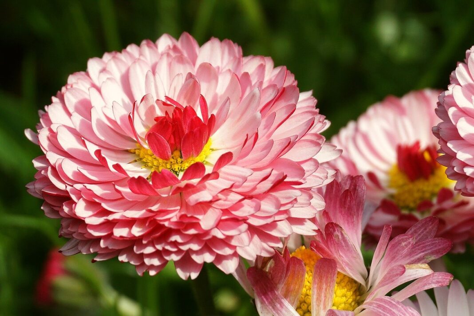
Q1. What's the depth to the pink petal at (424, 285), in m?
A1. Approximately 0.122 m.

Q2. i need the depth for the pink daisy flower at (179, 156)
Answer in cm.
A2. 13.9 cm, roughly.

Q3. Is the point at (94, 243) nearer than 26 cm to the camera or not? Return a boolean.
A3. True

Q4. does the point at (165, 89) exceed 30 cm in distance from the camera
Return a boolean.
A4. False

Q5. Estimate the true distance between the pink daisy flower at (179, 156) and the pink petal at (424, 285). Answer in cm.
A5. 4.5 cm or so.

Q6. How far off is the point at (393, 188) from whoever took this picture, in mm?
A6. Depth: 177 mm.

